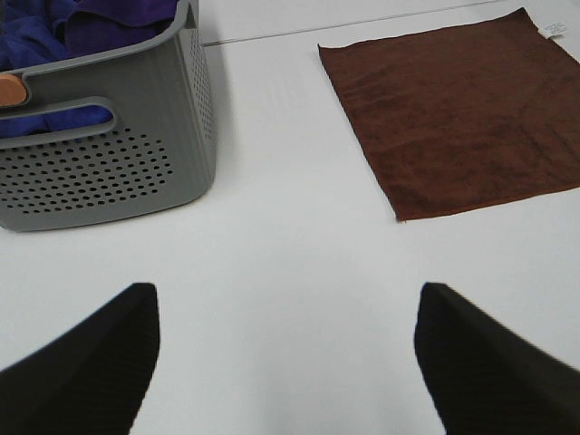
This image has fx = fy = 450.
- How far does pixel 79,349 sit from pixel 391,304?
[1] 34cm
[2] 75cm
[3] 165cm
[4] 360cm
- [1]
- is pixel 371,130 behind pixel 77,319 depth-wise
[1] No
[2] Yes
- [2]
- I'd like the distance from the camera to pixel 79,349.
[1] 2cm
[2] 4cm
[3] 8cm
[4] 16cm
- [3]
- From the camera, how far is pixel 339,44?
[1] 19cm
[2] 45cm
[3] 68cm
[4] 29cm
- [3]
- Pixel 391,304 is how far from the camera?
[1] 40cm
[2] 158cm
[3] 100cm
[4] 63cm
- [1]
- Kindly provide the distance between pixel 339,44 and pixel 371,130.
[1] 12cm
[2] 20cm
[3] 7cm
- [2]
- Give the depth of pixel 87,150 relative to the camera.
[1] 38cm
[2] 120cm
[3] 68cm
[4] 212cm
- [1]
